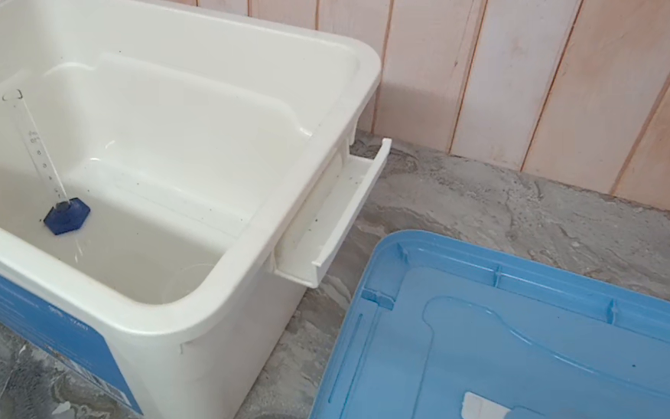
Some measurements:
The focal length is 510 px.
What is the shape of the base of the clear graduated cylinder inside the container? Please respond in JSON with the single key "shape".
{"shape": "hexagon"}
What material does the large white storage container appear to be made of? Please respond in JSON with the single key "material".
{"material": "plastic"}
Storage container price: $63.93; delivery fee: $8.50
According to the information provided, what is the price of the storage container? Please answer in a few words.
$63.93
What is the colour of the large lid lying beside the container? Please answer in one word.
Blue
Which one is more distant from the lens: the spot at column 517, row 1 or the ribbed blue plastic lid at column 636, row 414?
spot at column 517, row 1
